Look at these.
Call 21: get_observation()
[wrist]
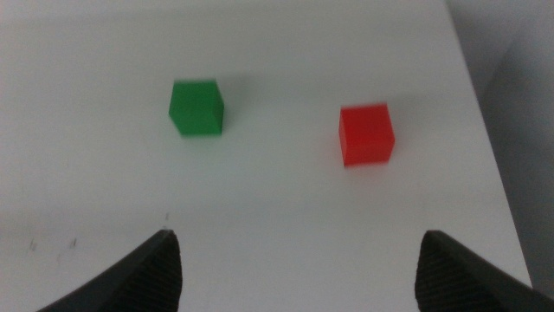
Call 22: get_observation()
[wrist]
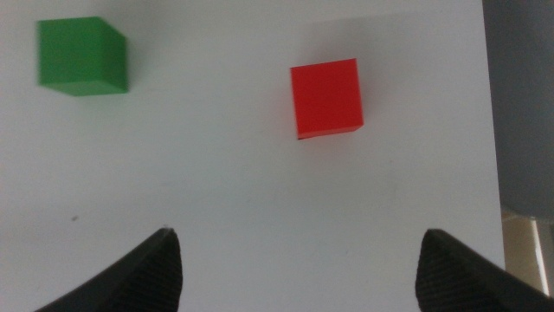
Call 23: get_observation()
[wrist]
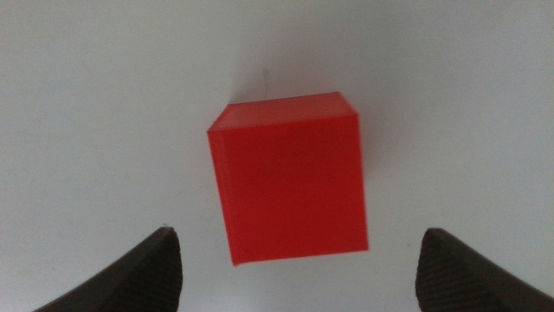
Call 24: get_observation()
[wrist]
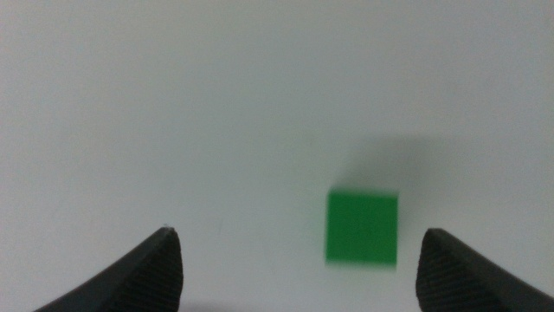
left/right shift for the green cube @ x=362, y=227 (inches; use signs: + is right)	2.1
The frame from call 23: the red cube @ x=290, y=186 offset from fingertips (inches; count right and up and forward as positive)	[-0.1, 0.5, 1.0]
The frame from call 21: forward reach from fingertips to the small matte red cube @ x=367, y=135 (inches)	11.4
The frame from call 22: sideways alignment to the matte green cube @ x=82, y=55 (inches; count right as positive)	-6.0
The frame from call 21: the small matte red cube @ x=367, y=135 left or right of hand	right
